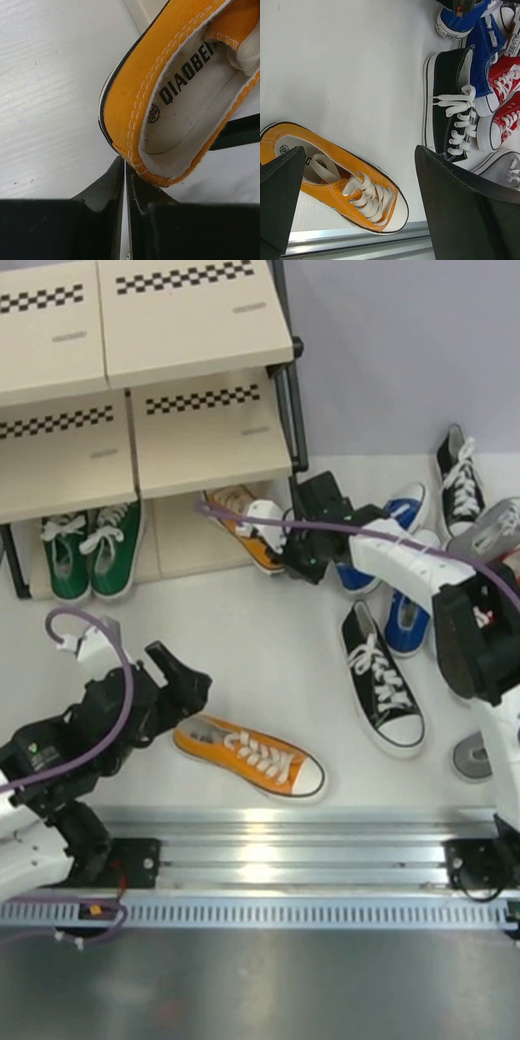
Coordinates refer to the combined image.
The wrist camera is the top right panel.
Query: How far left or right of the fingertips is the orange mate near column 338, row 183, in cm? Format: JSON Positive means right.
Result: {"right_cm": -2.3}
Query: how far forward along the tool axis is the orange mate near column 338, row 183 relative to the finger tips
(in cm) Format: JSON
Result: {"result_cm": 2.4}
